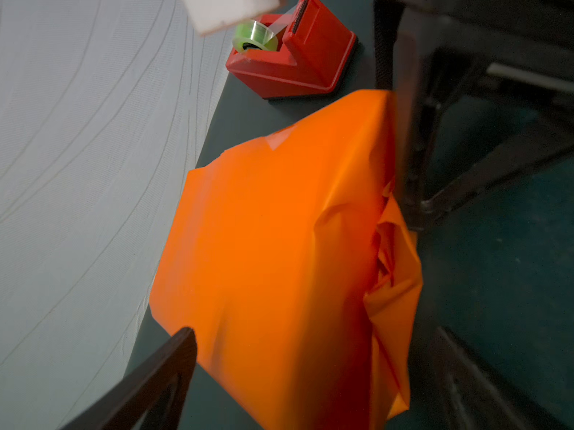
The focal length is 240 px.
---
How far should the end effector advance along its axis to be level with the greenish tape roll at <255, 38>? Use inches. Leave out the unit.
9.5
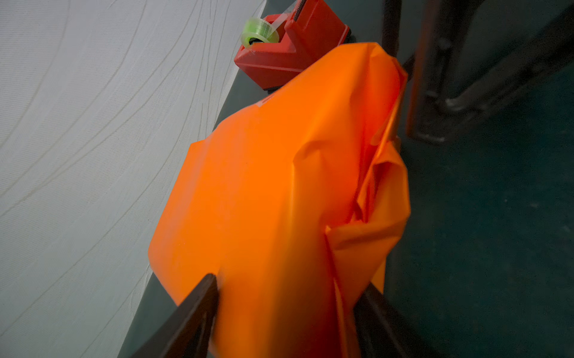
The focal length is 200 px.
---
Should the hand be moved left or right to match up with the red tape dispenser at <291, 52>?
right
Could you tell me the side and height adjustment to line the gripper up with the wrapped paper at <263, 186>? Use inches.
left 0.3 / up 1.7
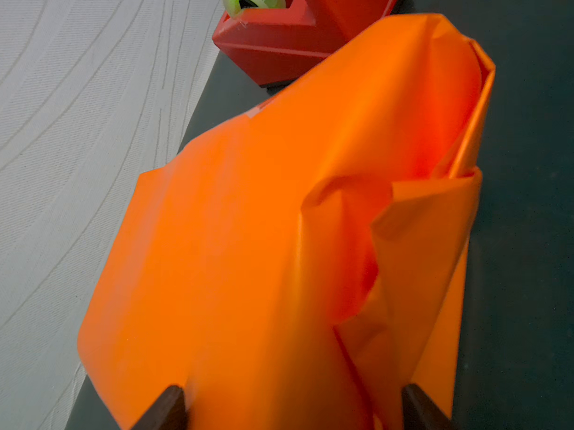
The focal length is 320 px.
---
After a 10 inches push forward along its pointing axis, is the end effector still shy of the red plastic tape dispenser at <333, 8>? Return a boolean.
false
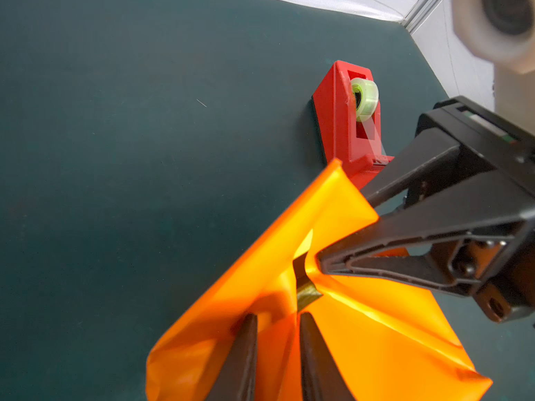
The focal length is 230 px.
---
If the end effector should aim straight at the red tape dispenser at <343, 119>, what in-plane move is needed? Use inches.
right 3.4 / up 1.6
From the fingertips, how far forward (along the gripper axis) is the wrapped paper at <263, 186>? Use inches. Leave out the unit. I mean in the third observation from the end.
0.7
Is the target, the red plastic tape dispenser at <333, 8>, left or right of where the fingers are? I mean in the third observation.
right
